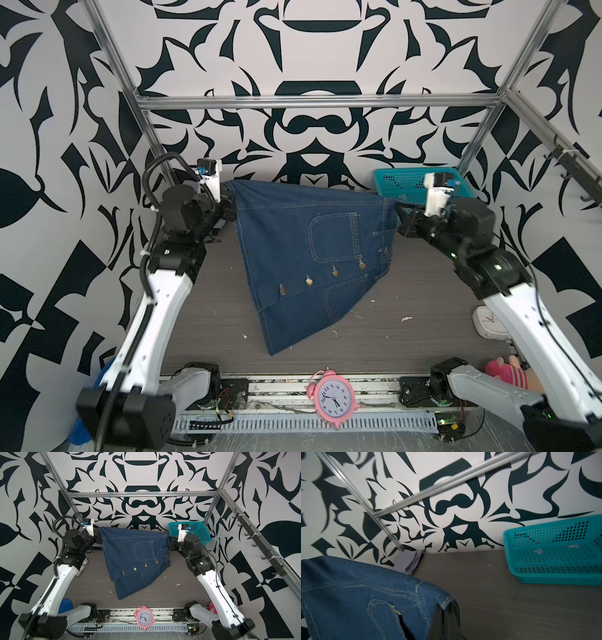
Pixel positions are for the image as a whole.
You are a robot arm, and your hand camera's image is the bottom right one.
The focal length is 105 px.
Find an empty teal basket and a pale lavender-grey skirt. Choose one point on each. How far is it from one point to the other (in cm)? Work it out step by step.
Empty teal basket: at (553, 552), depth: about 47.6 cm
Pale lavender-grey skirt: at (413, 560), depth: about 79.4 cm
Offset across the image: about 73.4 cm
Depth offset = 79.4 - 47.6 = 31.8 cm
Distance = sqrt(offset across the image^2 + depth offset^2) = sqrt(73.4^2 + 31.8^2) = 80.0 cm
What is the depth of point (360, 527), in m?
0.731
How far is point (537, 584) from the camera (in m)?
0.422
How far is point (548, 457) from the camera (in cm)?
35.8
